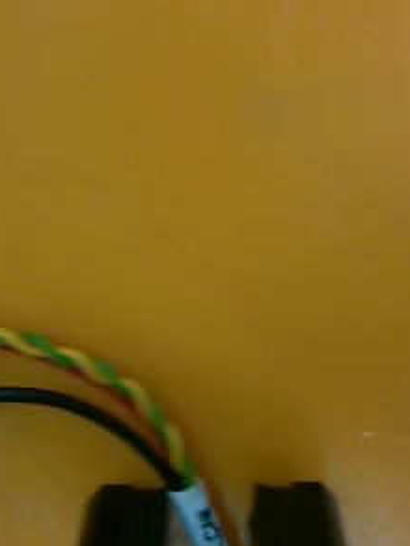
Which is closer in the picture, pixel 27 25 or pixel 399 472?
pixel 27 25

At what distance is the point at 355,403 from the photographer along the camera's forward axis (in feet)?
0.337

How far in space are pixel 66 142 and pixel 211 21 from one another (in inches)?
0.92

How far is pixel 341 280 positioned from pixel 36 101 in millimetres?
45

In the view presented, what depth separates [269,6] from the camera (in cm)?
8.6

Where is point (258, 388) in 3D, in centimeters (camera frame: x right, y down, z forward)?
(0.7, 1.5, 10.2)

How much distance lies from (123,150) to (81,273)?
17mm

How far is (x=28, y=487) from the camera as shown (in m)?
0.106

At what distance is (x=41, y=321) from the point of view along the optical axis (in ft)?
0.322

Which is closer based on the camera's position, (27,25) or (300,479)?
(27,25)

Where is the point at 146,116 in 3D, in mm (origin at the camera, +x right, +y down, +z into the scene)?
(-7, -19, 90)

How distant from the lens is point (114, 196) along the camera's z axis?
3.67 inches

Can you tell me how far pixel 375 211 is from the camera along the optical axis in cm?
9.4

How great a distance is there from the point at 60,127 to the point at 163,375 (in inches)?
1.39

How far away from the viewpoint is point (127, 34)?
0.284 feet

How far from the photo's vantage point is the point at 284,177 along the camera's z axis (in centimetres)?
9.3

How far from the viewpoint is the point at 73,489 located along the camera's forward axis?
0.348 feet

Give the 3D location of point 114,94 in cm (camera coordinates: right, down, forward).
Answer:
(-1.1, -2.2, 8.9)

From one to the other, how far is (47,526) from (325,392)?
42 mm
